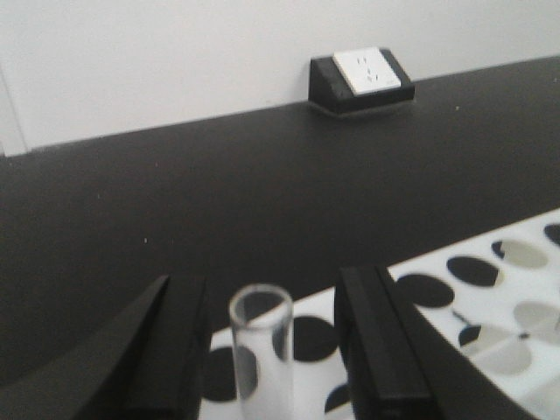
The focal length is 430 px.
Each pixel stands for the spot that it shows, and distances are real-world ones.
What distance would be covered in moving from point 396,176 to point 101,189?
1.072ft

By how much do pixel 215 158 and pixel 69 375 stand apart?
0.469m

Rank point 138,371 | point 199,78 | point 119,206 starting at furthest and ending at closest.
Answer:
point 199,78 → point 119,206 → point 138,371

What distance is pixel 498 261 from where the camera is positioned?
20.1 cm

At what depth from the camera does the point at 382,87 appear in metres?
0.671

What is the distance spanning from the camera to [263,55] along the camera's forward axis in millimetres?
657

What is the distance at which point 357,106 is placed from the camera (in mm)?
661

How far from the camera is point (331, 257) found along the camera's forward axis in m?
0.361

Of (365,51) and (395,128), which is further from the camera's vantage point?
(365,51)

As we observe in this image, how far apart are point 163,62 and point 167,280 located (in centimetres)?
53.9

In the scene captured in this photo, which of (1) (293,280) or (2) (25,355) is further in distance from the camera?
(1) (293,280)

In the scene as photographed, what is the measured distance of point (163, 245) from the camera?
0.378m

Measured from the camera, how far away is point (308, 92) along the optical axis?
719 mm

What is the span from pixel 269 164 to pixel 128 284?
23.7 cm

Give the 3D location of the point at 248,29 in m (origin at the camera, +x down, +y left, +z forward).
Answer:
(-0.239, 0.033, 0.628)

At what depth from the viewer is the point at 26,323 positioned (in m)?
0.301

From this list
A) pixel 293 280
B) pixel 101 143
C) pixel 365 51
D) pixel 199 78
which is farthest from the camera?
pixel 365 51

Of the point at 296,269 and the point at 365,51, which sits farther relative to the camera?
the point at 365,51

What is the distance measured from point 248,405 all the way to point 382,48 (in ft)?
2.303

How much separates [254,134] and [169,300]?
1.673 ft

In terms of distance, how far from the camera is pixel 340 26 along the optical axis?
27.26 inches

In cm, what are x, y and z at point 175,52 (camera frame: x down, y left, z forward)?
(-19.5, 13.4, 59.7)

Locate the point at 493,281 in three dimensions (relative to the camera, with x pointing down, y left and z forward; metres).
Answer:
(0.041, -0.103, 0.203)
